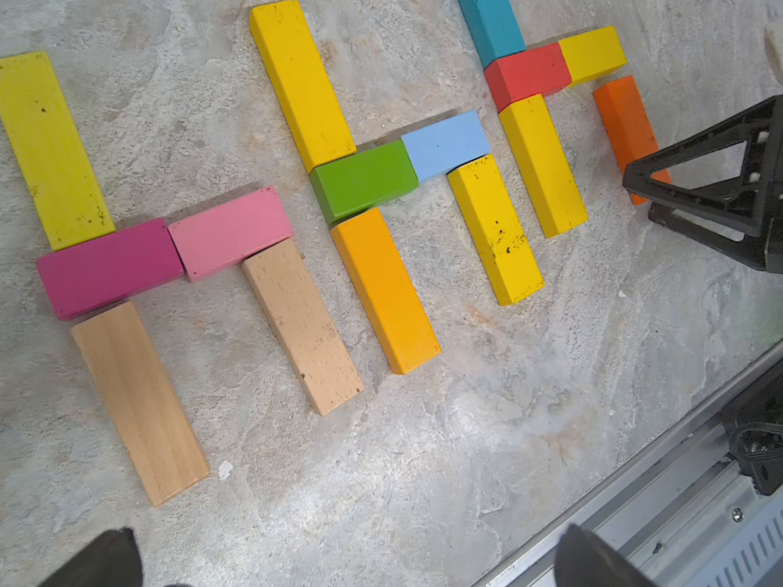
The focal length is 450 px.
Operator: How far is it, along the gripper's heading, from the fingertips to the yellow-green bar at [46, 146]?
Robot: Around 16.3 cm forward.
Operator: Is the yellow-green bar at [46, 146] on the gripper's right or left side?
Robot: Left!
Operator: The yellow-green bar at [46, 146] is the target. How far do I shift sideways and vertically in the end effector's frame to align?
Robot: It's 14.7 cm left and 4.7 cm up in the gripper's frame.
